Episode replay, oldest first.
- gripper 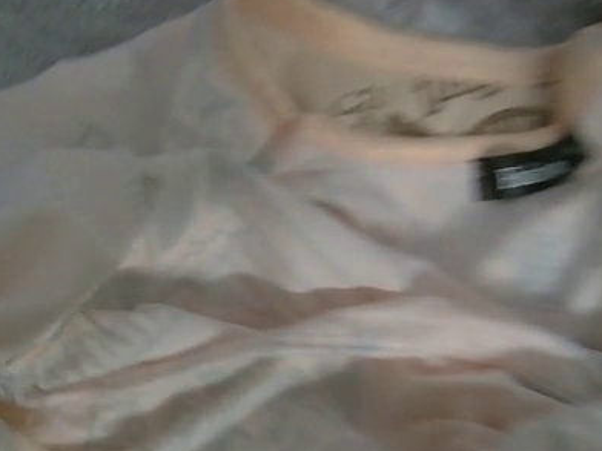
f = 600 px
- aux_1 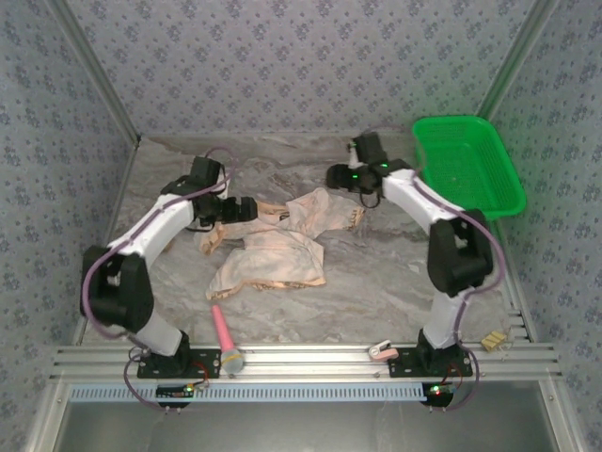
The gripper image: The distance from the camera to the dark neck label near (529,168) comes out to 8.9 inches.
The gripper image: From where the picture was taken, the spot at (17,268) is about 5.8 inches away.
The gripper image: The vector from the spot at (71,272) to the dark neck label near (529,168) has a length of 6.5 inches.
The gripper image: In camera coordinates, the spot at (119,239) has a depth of 6.3 inches.
